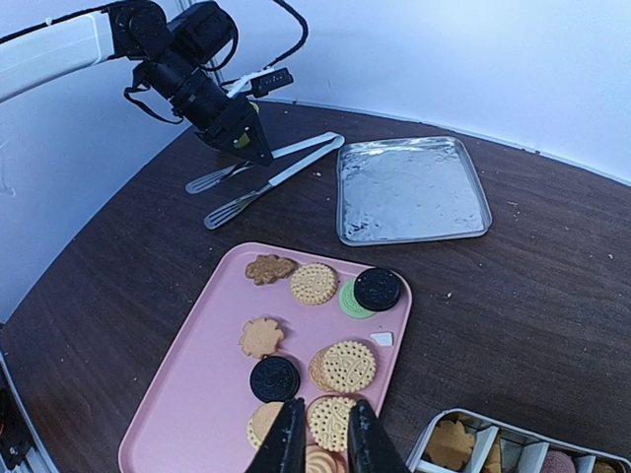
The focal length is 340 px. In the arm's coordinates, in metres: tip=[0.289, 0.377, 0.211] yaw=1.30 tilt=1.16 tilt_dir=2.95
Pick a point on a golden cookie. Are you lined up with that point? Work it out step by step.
Golden cookie: pixel (314, 281)
Spot straight below the gripper: (368, 455)
Offset right in the image ≈ -0.043 m
Offset up in the image ≈ 0.173 m
Image right, in the arm's axes = (cos(yaw), sin(yaw)) = (cos(1.30), sin(1.30)) = (0.267, 0.964)
Image up, in the arm's axes = (-sin(yaw), cos(yaw)) = (-0.964, 0.267)
Move = offset right * image right + offset up * image up = -0.043 * (0.267, 0.964) + 0.173 * (-0.964, 0.267) = (-0.178, 0.005) m
Goal = tip + move = (0.289, 0.377) + (-0.178, 0.005) = (0.111, 0.382) m
Distance to move = sqrt((-0.178)^2 + 0.005^2) = 0.178 m
Lined up (within 0.02 m)? 0.178 >= 0.02, so no
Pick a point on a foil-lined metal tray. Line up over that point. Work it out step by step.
Foil-lined metal tray: pixel (410, 189)
Spot straight below the gripper: (368, 455)
Offset right in the image ≈ 0.082 m
Offset up in the image ≈ 0.304 m
Image right, in the arm's axes = (cos(yaw), sin(yaw)) = (cos(1.30), sin(1.30)) = (0.267, 0.964)
Image up, in the arm's axes = (-sin(yaw), cos(yaw)) = (-0.964, 0.267)
Move = offset right * image right + offset up * image up = 0.082 * (0.267, 0.964) + 0.304 * (-0.964, 0.267) = (-0.271, 0.160) m
Goal = tip + move = (0.289, 0.377) + (-0.271, 0.160) = (0.018, 0.537) m
Distance to move = sqrt((-0.271)^2 + 0.160^2) = 0.315 m
Lined up before moving (within 0.02 m)? 0.315 >= 0.02, so no
